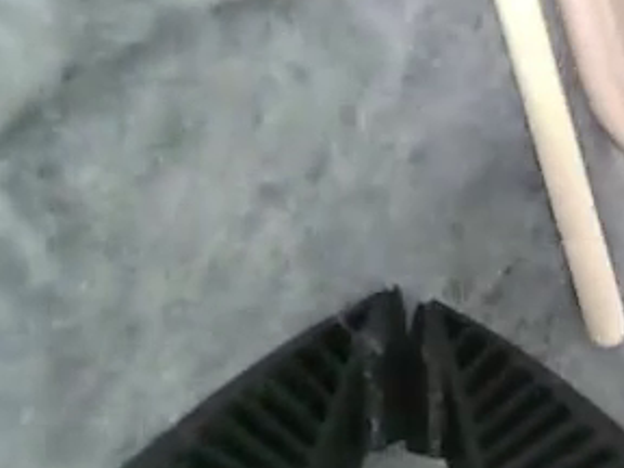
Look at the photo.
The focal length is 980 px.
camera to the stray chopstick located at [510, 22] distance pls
14.5 centimeters
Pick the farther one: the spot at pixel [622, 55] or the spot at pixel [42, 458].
the spot at pixel [622, 55]
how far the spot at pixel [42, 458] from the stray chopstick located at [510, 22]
8.7 centimeters
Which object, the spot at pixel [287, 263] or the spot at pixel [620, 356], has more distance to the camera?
the spot at pixel [620, 356]
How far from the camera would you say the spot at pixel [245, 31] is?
13.2 centimeters
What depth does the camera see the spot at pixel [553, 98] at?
14.7 centimeters
